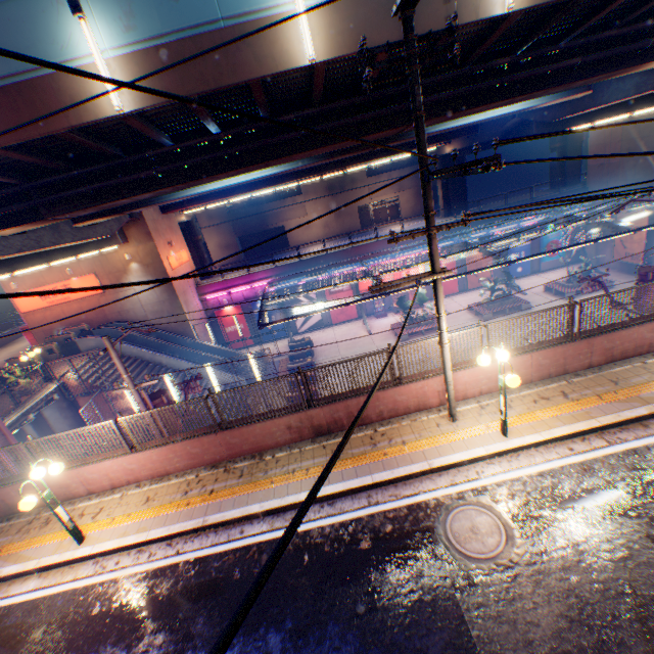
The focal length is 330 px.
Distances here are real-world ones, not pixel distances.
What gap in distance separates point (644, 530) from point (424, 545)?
3745mm

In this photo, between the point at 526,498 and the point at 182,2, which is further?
the point at 182,2

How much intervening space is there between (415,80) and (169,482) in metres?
11.3

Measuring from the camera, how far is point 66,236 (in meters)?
16.3

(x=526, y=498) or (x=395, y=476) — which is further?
(x=395, y=476)

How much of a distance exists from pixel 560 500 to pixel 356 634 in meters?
4.59

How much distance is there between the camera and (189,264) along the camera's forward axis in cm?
3059

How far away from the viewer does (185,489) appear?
348 inches

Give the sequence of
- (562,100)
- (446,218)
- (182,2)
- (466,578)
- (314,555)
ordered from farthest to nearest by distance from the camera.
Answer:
1. (446,218)
2. (562,100)
3. (182,2)
4. (314,555)
5. (466,578)

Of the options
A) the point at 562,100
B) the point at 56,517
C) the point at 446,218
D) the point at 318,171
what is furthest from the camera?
the point at 446,218

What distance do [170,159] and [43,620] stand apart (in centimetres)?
1299

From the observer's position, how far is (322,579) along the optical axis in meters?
6.18

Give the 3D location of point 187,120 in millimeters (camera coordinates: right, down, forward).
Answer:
(-4419, -6556, 10359)

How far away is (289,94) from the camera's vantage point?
10.4 metres

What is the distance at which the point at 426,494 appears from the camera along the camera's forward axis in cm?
730

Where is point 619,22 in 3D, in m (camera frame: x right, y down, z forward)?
(9.69, -10.06, 10.82)

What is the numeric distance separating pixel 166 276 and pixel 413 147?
22.8 m

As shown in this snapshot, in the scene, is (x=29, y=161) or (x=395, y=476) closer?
(x=395, y=476)

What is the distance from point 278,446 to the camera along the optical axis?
9477mm

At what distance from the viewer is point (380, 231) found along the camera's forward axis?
44.7 metres

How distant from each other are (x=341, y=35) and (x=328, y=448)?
10565 mm

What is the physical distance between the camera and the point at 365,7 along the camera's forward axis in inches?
311

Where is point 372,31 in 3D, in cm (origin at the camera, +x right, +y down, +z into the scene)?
(112, -729, 806)
